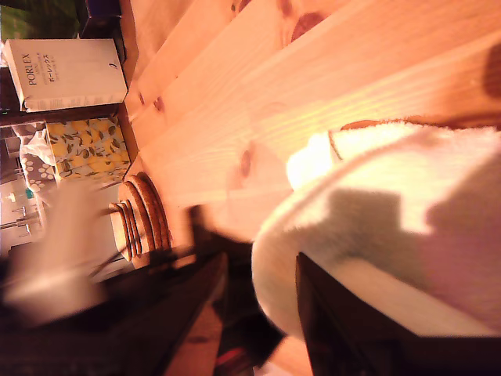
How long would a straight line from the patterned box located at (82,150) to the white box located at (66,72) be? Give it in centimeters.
14.6
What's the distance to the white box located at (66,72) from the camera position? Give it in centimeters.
56.7
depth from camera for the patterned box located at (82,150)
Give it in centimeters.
65.7
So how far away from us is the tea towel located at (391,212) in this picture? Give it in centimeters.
19.6
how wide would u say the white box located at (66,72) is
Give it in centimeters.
10.8
